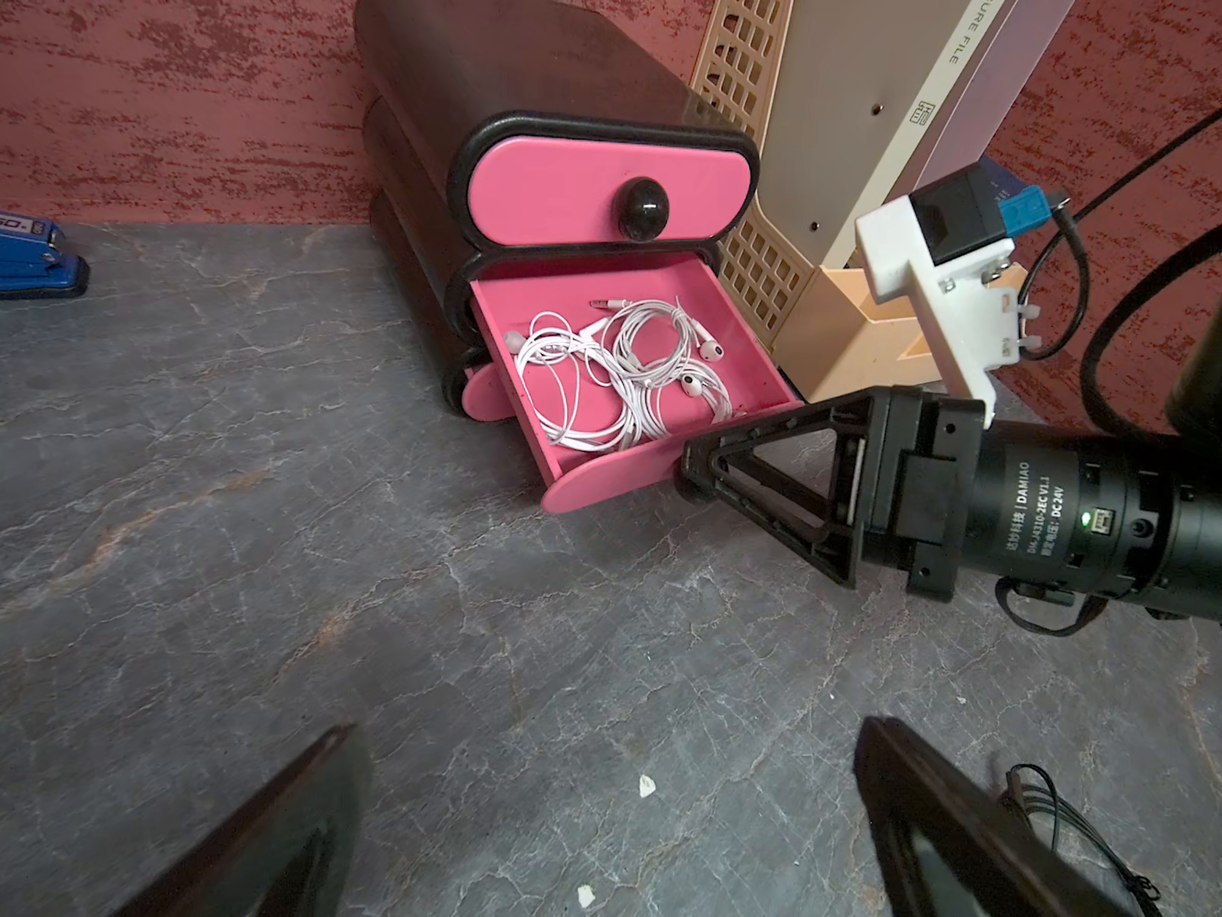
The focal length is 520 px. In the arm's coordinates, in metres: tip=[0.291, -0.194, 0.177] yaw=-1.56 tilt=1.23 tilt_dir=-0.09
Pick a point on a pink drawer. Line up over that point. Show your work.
Pink drawer: at (521, 291)
Spot straight below the gripper: (506, 869)
Gap right in the picture ≈ -0.037 m (measured in the arm's xy plane; from this camera angle, the point appears right of the landing spot)
Gap up in the picture ≈ 0.253 m
Picture right, in the arm's axes = (cos(yaw), sin(yaw)) = (cos(-1.56), sin(-1.56)) = (0.011, -1.000)
Picture up, in the arm's axes = (-sin(yaw), cos(yaw)) = (1.000, 0.011)
Move = gap right * picture right + gap up * picture up = -0.037 * (0.011, -1.000) + 0.253 * (1.000, 0.011) = (0.253, 0.040) m
Target = tip + move = (0.291, -0.194) + (0.253, 0.040) = (0.544, -0.154) m
Distance to move = sqrt(0.253^2 + 0.040^2) = 0.256 m
Lined up already (within 0.02 m)? 0.256 >= 0.02, so no
